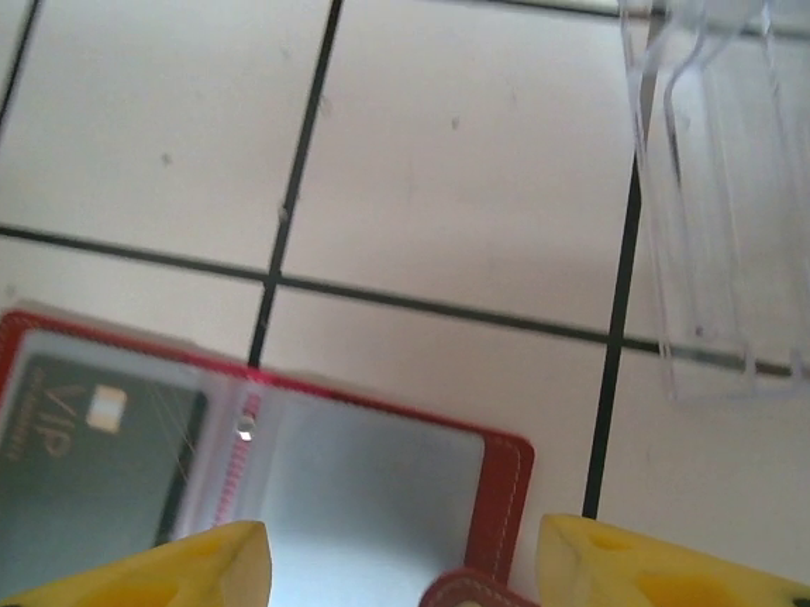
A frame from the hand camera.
Question: Which way is the thin credit card at [97, 442] from the fingertips, left or right, and how far in m? A rough figure will do. Just the number. Positive means right.
Answer: -0.09

